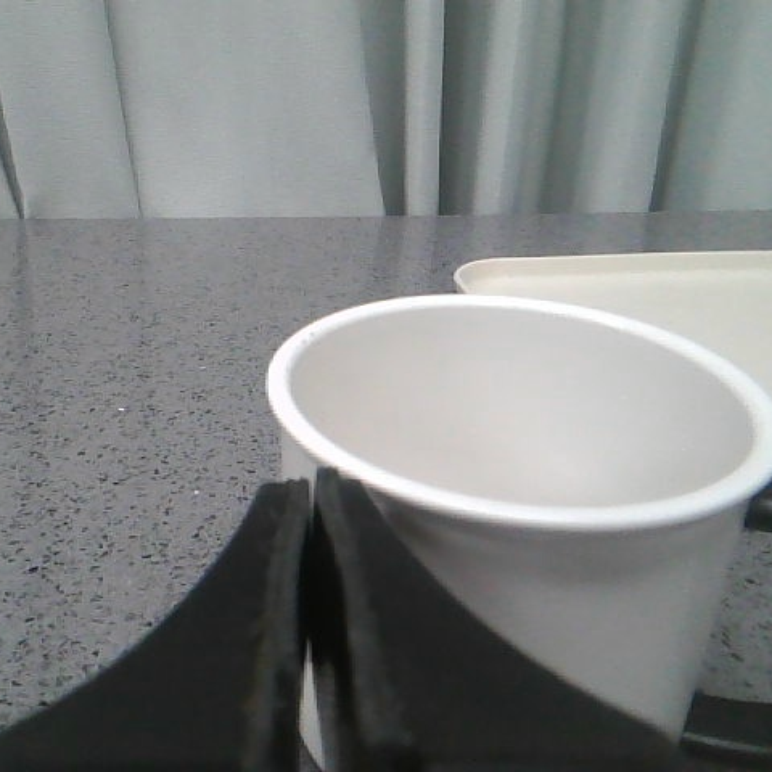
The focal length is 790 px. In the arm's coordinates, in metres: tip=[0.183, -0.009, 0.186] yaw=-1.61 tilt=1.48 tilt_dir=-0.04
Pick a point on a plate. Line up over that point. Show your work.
Plate: at (695, 307)
Going straight down, the gripper lands: below the image
Gap right in the image ≈ 0.214 m
Gap up in the image ≈ 0.304 m
Image right, in the arm's axes = (cos(yaw), sin(yaw)) = (cos(-1.61), sin(-1.61)) = (-0.039, -0.999)
Image up, in the arm's axes = (-sin(yaw), cos(yaw)) = (0.999, -0.039)
Move = gap right * image right + gap up * image up = 0.214 * (-0.039, -0.999) + 0.304 * (0.999, -0.039) = (0.295, -0.226) m
New position = tip + move = (0.183, -0.009) + (0.295, -0.226) = (0.478, -0.235) m
Distance to move = sqrt(0.295^2 + (-0.226)^2) = 0.372 m
Lined up before the move (within 0.02 m)? 0.372 >= 0.02, so no
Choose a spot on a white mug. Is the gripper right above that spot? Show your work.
White mug: at (550, 404)
Going straight down, the gripper lands: below the image
Gap right in the image ≈ 0.061 m
Gap up in the image ≈ 0.080 m
Image right, in the arm's axes = (cos(yaw), sin(yaw)) = (cos(-1.61), sin(-1.61)) = (-0.039, -0.999)
Image up, in the arm's axes = (-sin(yaw), cos(yaw)) = (0.999, -0.039)
Move = gap right * image right + gap up * image up = 0.061 * (-0.039, -0.999) + 0.080 * (0.999, -0.039) = (0.078, -0.064) m
New position = tip + move = (0.183, -0.009) + (0.078, -0.064) = (0.261, -0.073) m
Distance to move = sqrt(0.078^2 + (-0.064)^2) = 0.101 m
Lined up (within 0.02 m)? 0.101 >= 0.02, so no
